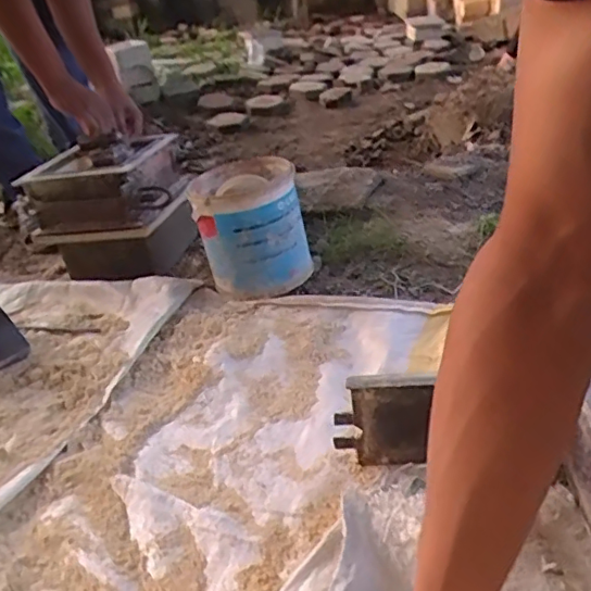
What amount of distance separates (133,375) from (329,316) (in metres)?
0.295

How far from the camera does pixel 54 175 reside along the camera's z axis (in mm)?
1031

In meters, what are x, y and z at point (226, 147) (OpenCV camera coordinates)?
(-0.319, -0.685, 2.791)

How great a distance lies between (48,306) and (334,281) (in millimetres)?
501

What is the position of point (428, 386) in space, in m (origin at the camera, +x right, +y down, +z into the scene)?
(0.135, 0.092, 0.613)

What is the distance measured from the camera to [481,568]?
12.26 inches

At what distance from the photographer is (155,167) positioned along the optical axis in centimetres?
115.7

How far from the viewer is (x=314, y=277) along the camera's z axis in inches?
41.37

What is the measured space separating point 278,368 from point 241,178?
1.162ft

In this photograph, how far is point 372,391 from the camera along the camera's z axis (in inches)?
24.26

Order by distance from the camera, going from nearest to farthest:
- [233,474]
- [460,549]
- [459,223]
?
[460,549]
[233,474]
[459,223]

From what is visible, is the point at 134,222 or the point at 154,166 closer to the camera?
the point at 134,222

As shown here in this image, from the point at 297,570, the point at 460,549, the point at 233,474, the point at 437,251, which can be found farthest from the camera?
the point at 437,251

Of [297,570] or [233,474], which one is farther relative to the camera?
[233,474]

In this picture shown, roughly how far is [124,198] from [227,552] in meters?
0.681

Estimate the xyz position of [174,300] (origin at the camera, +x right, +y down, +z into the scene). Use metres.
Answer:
(-0.196, 0.008, 0.977)

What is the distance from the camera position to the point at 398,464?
648mm

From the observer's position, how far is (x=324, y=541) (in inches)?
22.54

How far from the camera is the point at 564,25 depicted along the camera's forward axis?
253 millimetres

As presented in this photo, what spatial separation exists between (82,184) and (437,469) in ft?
2.975

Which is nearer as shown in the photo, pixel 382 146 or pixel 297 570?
pixel 297 570

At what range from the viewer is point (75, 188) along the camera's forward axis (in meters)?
1.044

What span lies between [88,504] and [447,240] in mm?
695
